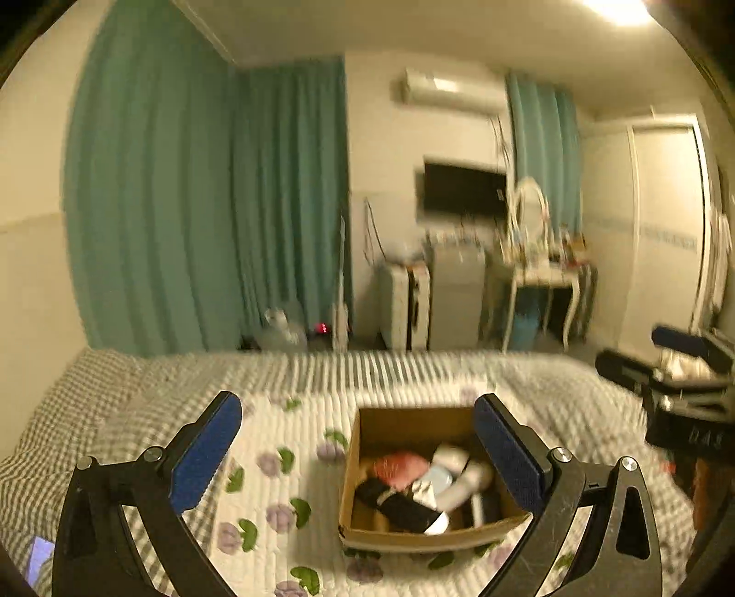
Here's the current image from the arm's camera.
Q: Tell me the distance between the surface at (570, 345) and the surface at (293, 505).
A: 2.606 metres
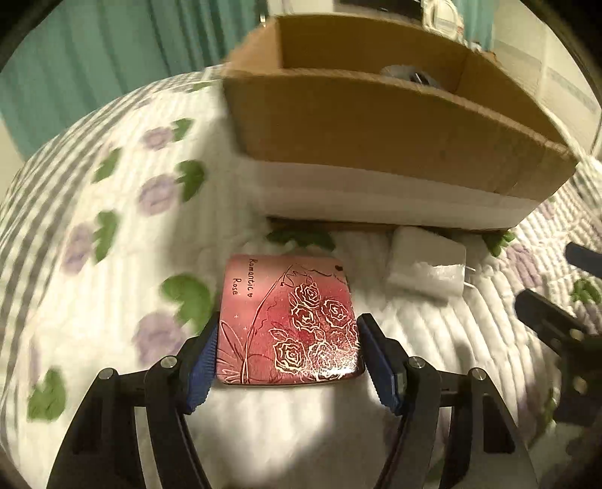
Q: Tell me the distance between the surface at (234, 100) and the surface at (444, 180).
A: 0.103 metres
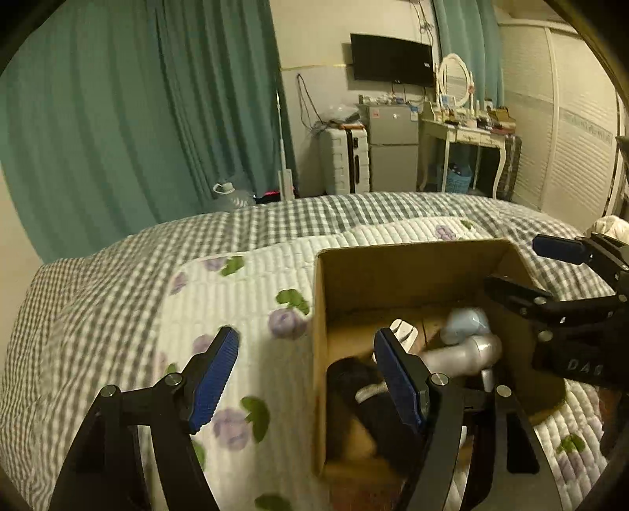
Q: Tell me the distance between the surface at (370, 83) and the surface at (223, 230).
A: 1.890 metres
